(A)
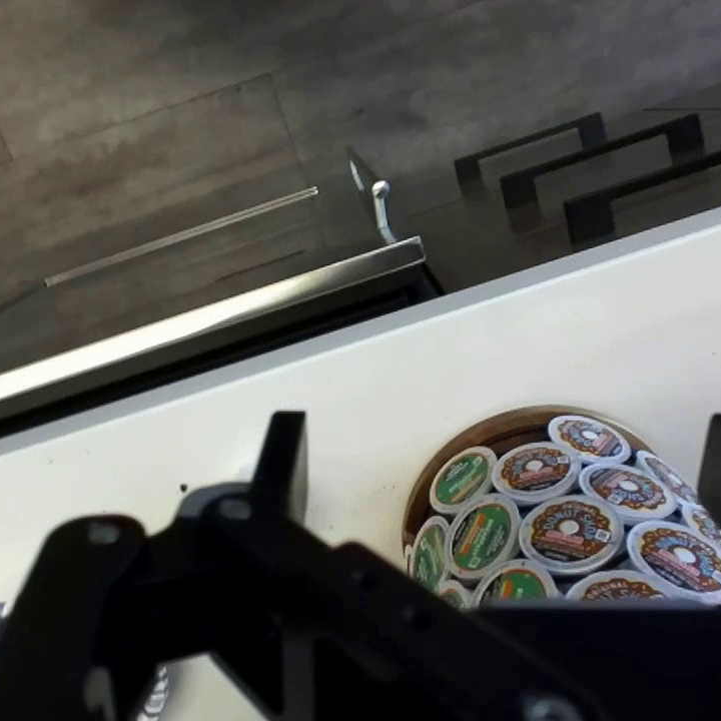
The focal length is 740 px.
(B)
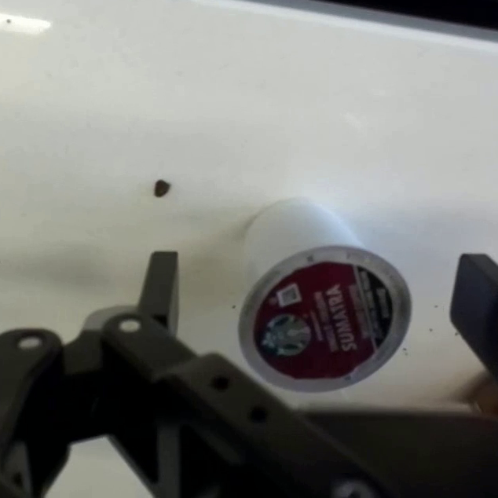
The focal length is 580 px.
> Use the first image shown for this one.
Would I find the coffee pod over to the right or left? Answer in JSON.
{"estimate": "right"}
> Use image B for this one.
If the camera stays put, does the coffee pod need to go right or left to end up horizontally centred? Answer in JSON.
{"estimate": "left"}
